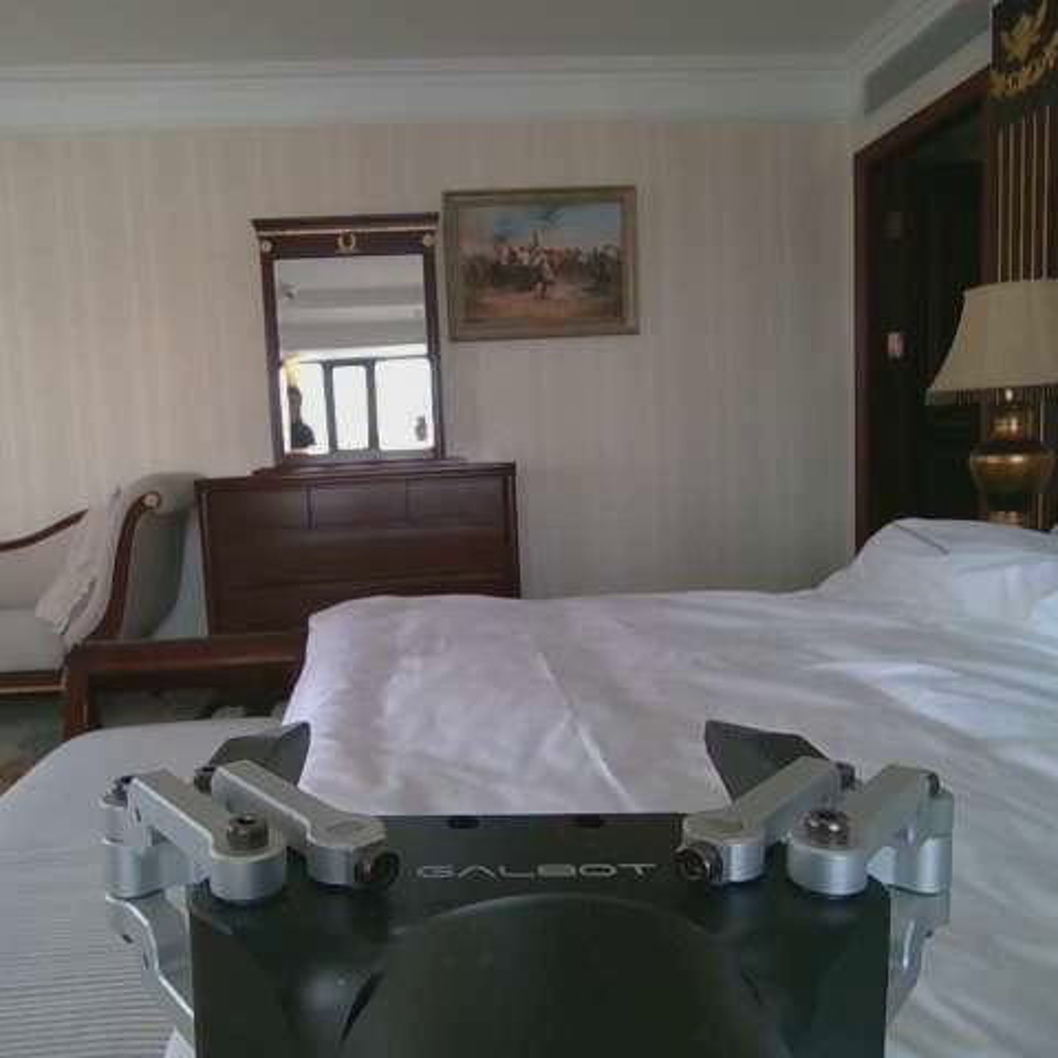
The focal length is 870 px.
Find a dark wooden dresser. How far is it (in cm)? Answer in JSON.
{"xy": [298, 541], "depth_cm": 317.3}
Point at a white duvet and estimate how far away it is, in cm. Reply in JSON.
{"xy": [441, 704], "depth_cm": 104.9}
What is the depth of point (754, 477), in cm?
377.5
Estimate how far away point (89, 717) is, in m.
1.652
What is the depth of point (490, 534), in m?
3.227
